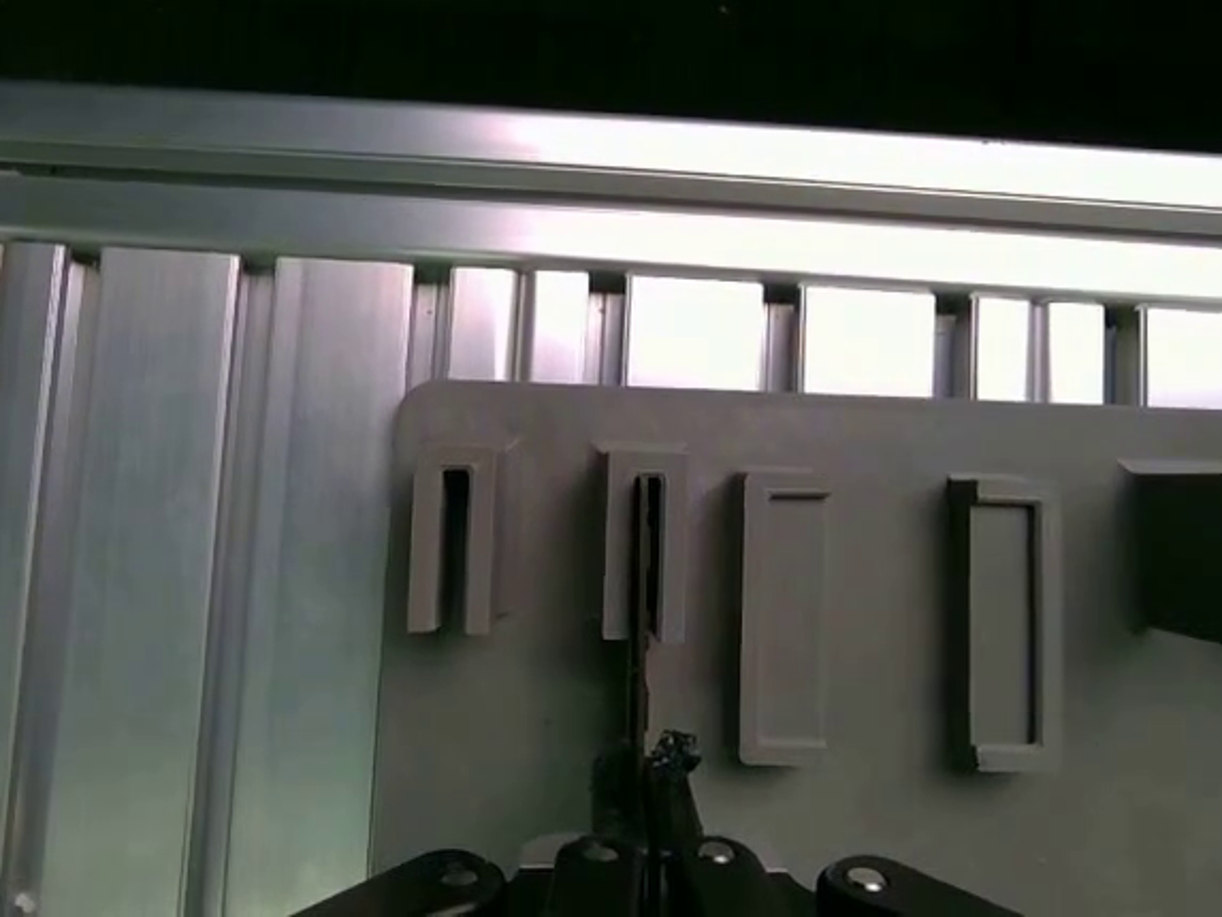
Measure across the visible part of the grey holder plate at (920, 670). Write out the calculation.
Physical span: about 10.1 cm
Edge pixels: (813, 875), (833, 400)
Apparent span = sqrt((833 - 813)^2 + (875 - 400)^2) = 475 px
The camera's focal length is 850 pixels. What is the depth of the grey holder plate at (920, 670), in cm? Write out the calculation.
Depth = focal length * physical span / apparent span = 850 * 10.1 / 475 = 18.1 cm
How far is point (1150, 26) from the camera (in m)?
0.974
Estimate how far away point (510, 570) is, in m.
0.177
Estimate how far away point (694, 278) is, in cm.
19.1
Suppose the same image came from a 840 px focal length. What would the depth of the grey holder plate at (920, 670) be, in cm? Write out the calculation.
Depth = focal length * physical span / apparent span = 840 * 10.1 / 475 = 17.9 cm
